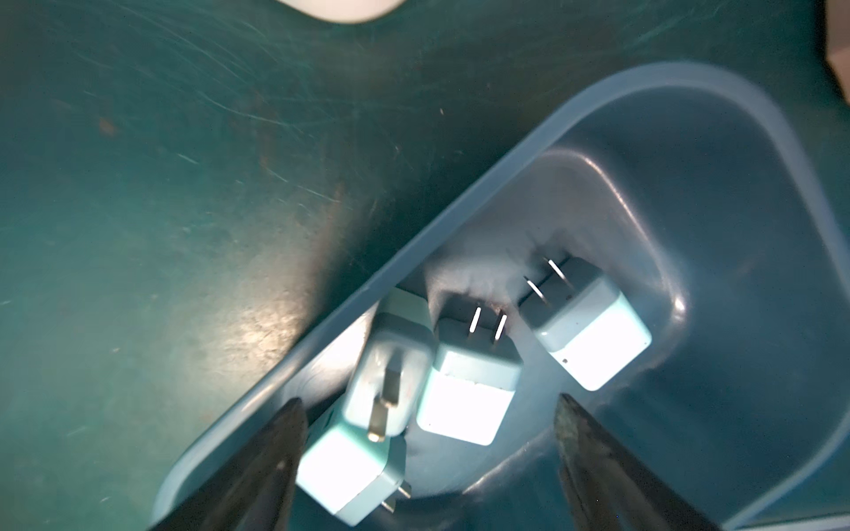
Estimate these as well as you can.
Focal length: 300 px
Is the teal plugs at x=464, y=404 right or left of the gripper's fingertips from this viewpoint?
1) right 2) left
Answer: 1) right
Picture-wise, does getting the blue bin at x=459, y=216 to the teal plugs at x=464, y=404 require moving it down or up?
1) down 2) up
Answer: 1) down
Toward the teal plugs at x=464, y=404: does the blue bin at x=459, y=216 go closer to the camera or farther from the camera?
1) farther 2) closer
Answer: 1) farther
